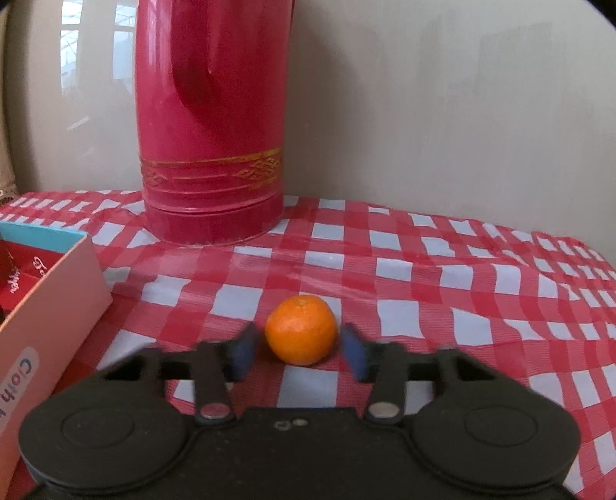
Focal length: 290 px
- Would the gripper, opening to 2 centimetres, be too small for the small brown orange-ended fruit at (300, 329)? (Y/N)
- Y
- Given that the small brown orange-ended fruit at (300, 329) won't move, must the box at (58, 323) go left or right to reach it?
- Right
